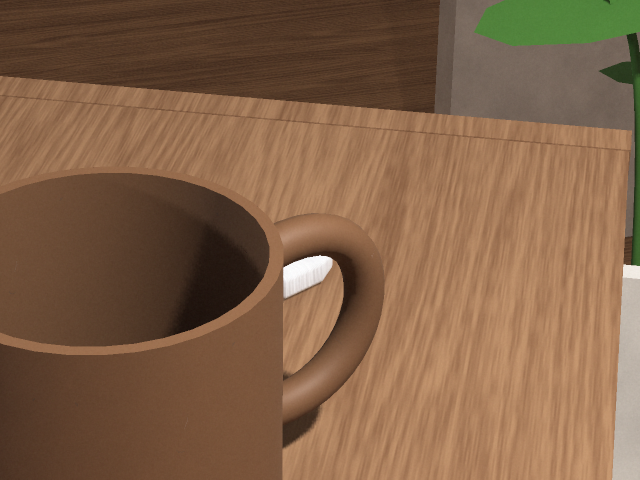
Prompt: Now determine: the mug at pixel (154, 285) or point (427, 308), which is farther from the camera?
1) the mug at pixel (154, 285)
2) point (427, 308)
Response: 2

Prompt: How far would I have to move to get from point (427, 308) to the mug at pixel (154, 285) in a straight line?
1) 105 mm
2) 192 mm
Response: 1

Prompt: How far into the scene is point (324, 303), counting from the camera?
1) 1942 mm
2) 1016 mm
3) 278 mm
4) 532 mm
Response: 4

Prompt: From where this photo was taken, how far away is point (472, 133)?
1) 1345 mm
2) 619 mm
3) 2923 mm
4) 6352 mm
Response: 2

